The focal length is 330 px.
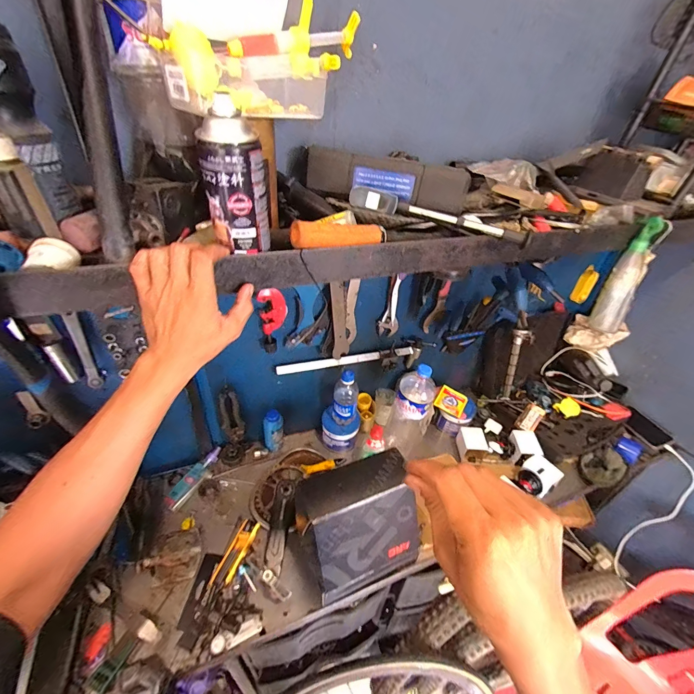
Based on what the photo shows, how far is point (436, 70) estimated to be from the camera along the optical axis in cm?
57.7

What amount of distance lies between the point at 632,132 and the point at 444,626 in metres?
1.196

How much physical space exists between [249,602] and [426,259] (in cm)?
70.2

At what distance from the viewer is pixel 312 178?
0.550m

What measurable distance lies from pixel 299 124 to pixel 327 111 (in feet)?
0.193

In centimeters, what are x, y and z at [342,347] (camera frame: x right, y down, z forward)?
(-1.0, 0.1, 80.0)

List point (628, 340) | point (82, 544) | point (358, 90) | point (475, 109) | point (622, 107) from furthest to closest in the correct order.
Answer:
point (628, 340) → point (622, 107) → point (475, 109) → point (358, 90) → point (82, 544)

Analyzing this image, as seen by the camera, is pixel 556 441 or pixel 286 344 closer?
pixel 286 344

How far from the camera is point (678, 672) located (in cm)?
85.4

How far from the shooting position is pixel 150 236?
15.96 inches

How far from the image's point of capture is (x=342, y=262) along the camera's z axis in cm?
44.9

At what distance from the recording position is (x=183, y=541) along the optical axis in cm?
68.9

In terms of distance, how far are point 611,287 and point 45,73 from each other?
972 mm

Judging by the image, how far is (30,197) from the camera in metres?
0.350

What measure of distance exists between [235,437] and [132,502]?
0.815ft

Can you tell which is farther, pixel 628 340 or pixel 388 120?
pixel 628 340

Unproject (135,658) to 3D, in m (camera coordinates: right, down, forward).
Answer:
(-0.355, 0.522, 0.556)

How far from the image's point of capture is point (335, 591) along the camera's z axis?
607 mm

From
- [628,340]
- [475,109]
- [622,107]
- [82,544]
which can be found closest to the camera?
[82,544]

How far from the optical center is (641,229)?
63.9cm

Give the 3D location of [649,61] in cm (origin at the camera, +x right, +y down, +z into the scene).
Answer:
(66.9, -63.0, 73.3)

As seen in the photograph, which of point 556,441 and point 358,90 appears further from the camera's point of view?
point 556,441

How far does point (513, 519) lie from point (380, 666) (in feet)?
2.701
